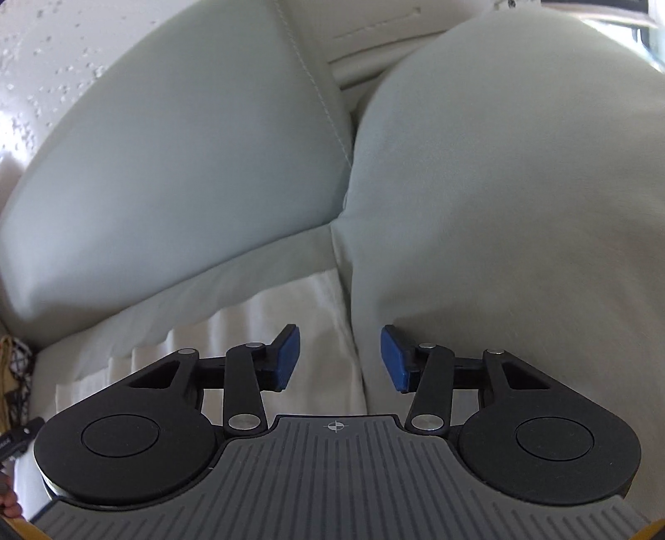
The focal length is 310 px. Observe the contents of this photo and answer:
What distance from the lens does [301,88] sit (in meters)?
0.183

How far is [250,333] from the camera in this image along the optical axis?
0.223 m

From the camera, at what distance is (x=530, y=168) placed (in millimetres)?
109

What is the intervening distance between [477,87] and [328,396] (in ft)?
0.664

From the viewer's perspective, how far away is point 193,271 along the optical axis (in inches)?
10.89

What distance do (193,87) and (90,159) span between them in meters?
0.131

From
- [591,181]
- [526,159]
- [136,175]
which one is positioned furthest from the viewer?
[136,175]

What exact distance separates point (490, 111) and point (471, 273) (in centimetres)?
8.6

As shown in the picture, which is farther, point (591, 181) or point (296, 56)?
point (296, 56)

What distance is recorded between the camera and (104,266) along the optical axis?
263 mm

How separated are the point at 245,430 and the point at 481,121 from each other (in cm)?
16.2

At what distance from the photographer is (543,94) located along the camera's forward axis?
11.2 cm

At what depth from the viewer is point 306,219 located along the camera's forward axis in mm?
250

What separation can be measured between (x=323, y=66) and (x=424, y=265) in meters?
0.164

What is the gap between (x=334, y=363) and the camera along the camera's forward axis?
187 mm

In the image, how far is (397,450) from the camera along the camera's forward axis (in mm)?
50

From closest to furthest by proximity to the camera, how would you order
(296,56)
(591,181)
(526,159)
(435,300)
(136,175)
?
1. (591,181)
2. (526,159)
3. (435,300)
4. (296,56)
5. (136,175)

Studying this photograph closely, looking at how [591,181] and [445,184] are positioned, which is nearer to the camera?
[591,181]

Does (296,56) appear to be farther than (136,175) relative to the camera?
No

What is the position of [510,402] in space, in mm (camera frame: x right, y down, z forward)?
(41, 33, 60)

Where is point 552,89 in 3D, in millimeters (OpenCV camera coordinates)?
(107, -89, 109)

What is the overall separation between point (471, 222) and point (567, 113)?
0.075 meters

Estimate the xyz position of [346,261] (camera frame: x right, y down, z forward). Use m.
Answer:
(0.005, -0.003, 0.220)
